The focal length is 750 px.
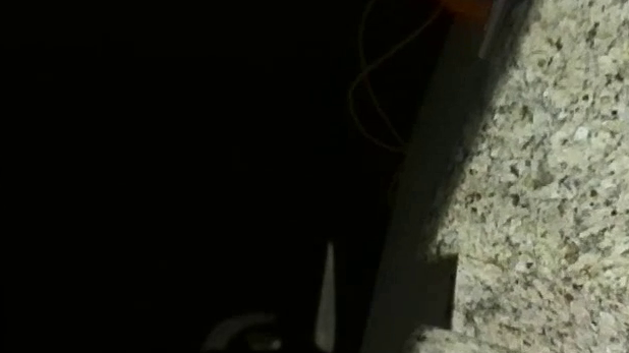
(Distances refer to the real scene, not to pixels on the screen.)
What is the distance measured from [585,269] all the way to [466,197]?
0.334 feet

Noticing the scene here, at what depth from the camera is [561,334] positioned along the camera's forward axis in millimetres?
499

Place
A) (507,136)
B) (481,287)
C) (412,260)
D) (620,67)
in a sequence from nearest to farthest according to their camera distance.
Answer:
(620,67) < (507,136) < (481,287) < (412,260)

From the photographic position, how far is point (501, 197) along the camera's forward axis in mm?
483

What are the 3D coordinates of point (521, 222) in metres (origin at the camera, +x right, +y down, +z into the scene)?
(0.140, 0.031, 0.490)

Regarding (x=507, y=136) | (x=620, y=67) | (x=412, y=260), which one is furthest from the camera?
(x=412, y=260)

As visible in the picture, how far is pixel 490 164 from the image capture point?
47.0cm

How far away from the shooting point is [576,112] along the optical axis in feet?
1.436

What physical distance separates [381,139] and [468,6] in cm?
81.9

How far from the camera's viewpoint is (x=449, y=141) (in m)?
0.517

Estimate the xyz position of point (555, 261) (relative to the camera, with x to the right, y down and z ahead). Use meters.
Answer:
(0.168, 0.060, 0.504)

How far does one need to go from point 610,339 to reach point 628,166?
130mm

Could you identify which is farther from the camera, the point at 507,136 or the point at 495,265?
the point at 495,265

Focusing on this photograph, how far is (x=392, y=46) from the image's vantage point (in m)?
1.394

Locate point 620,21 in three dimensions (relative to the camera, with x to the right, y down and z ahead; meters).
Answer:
(0.171, -0.087, 0.403)

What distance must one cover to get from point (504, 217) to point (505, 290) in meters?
0.051

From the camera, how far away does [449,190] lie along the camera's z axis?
19.31 inches

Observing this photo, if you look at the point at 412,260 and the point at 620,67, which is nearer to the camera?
the point at 620,67

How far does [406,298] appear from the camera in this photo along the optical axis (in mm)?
549

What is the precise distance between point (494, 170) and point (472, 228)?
5.0 centimetres

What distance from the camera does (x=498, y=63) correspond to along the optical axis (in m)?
0.443

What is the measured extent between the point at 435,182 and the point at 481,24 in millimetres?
145

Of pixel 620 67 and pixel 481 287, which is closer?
pixel 620 67
